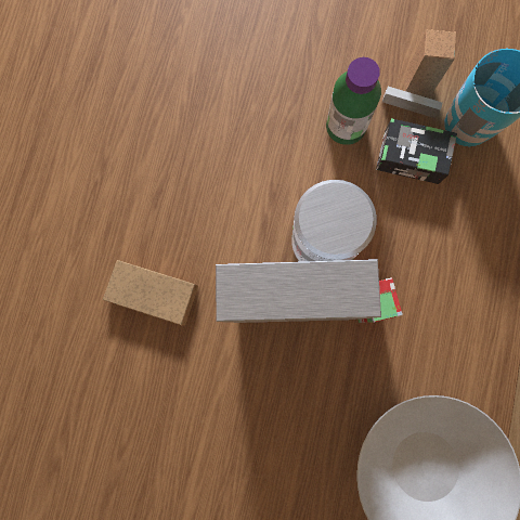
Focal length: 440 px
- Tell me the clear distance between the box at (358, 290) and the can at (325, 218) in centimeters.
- about 1 cm
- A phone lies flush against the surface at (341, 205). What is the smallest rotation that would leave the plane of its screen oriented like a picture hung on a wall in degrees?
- about 90°
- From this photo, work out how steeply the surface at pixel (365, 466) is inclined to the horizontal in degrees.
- about 48°
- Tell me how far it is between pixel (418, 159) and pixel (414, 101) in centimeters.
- about 8 cm
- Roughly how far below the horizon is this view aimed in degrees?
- about 81°
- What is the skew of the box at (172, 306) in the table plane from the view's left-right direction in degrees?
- about 17°
